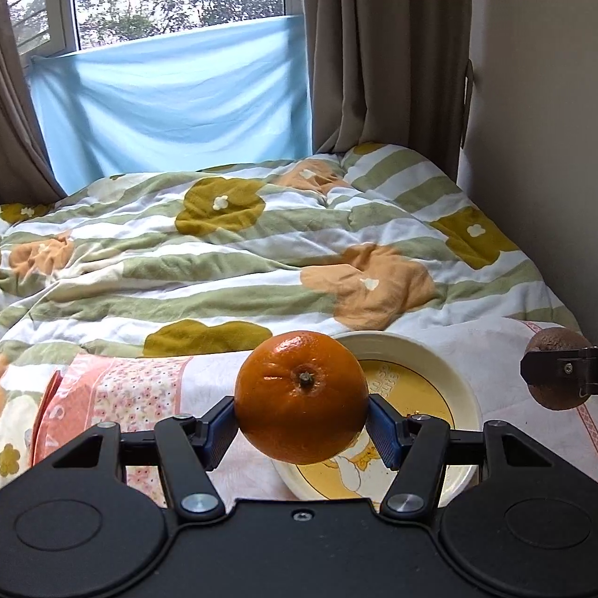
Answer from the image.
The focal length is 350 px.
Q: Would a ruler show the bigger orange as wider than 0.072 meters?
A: no
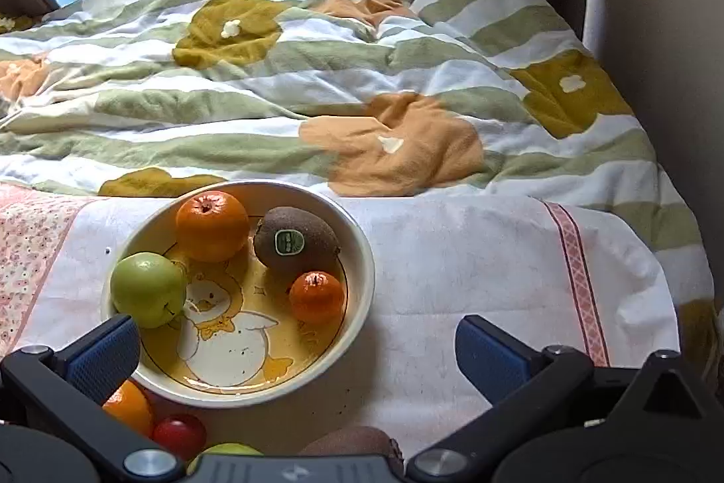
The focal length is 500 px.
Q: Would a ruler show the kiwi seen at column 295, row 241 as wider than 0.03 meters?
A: yes
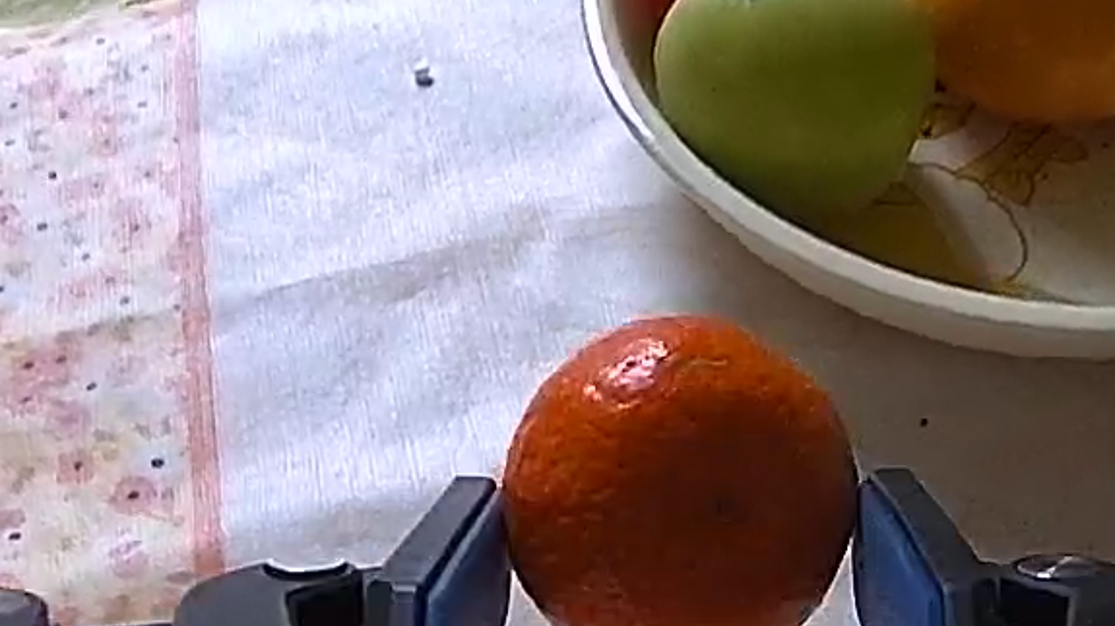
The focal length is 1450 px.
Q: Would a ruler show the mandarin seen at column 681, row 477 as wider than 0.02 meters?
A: yes
